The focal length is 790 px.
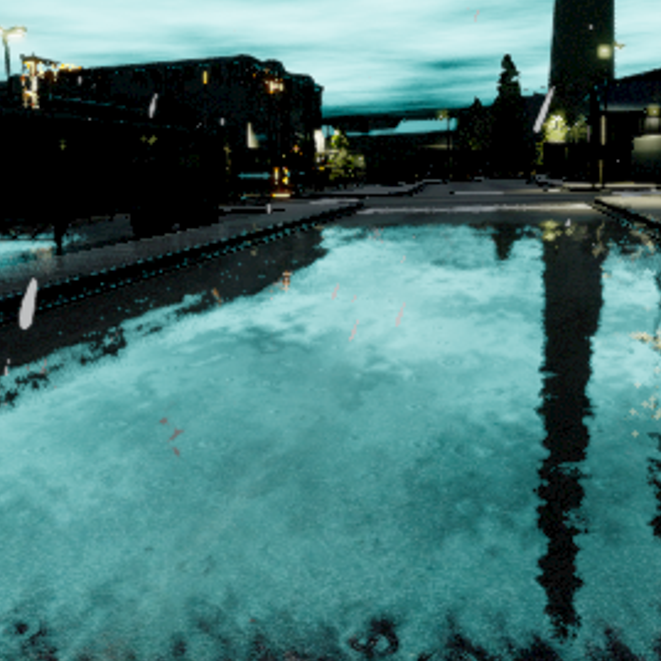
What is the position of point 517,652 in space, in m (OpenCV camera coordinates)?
(0.76, 1.35, 3.41)

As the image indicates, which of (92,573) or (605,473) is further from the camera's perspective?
(605,473)

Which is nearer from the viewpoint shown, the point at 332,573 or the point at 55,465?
the point at 332,573

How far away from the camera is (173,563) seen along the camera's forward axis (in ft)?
13.5

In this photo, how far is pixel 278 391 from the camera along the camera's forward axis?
7.35 meters

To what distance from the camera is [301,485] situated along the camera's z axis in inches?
203

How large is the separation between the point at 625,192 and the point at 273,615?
5211cm

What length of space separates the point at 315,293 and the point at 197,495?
8384 millimetres

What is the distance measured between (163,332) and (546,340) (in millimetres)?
4760

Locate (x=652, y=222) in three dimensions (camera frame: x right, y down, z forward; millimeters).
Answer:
(9200, -3155, 23617)

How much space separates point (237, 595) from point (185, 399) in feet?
11.5

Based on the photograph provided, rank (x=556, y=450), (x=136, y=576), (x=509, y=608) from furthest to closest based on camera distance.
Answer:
(x=556, y=450)
(x=136, y=576)
(x=509, y=608)

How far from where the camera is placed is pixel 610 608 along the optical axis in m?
3.75

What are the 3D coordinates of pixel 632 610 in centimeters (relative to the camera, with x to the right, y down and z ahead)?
(135, 127, 374)

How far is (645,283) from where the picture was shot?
13457mm

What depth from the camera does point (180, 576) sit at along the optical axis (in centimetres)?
401

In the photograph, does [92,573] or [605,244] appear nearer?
[92,573]

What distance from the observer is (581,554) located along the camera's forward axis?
14.0 ft

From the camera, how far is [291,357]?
8.70m

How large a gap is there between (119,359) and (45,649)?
5.57 m

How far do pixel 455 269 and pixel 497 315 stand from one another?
515 centimetres

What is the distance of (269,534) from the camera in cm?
447

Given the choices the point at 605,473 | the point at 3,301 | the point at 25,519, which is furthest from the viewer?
the point at 3,301
